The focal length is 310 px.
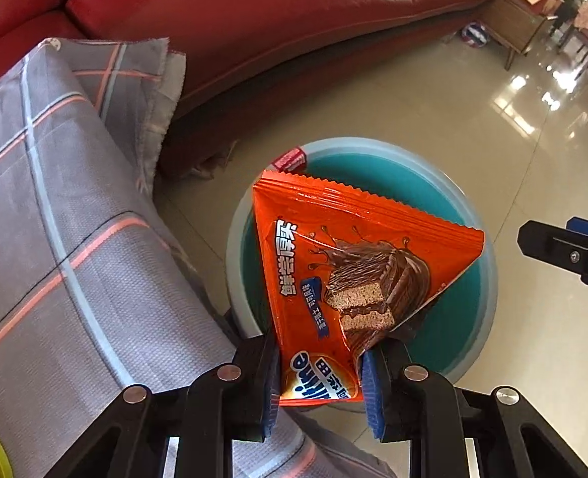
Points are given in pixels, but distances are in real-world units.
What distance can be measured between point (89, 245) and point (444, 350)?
0.280 m

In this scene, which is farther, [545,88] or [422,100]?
[545,88]

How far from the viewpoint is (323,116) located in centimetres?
84.5

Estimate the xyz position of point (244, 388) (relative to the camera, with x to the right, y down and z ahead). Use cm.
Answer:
(-1.4, 4.0, 7.6)

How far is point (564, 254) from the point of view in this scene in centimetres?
10.1

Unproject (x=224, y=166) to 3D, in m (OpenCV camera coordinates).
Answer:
(-0.171, -0.177, 0.733)

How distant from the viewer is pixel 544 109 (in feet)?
3.770

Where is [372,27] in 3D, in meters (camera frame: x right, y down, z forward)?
(0.170, -0.487, 0.576)

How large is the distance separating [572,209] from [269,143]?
1.203m

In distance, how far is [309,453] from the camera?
13.0 cm

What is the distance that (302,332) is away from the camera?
9.6 centimetres

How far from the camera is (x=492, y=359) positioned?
620 mm

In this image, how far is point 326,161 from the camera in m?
0.274

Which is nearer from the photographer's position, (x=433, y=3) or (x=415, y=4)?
(x=415, y=4)

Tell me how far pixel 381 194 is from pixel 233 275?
188 mm

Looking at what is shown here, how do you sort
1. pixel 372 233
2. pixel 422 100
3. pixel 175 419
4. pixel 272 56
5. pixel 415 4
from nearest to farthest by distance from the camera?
1. pixel 175 419
2. pixel 372 233
3. pixel 272 56
4. pixel 415 4
5. pixel 422 100

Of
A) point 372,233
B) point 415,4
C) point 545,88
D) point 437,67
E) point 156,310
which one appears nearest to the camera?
point 372,233

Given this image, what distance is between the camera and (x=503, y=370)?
1.999 ft

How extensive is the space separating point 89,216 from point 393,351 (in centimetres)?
17.8

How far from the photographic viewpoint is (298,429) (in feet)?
0.463

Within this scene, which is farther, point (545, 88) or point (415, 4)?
point (545, 88)

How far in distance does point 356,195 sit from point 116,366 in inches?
5.58

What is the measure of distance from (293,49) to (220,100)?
0.160 meters
